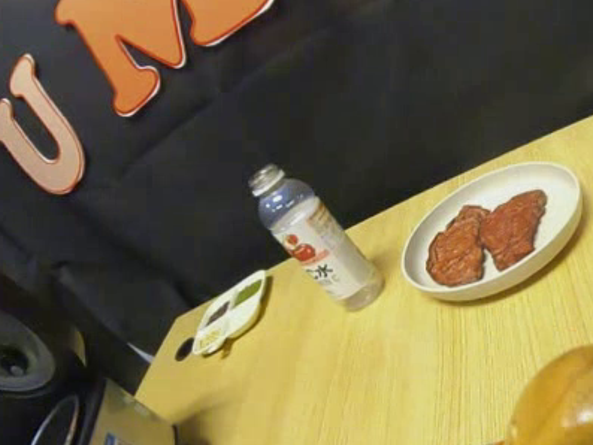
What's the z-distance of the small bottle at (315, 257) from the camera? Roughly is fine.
51 cm

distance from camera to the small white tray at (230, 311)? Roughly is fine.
77 cm

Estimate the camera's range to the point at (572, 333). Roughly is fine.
29 cm

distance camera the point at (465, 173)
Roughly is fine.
65 cm

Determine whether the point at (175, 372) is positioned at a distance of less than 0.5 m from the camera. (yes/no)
No

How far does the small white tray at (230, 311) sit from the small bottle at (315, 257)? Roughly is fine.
32 cm

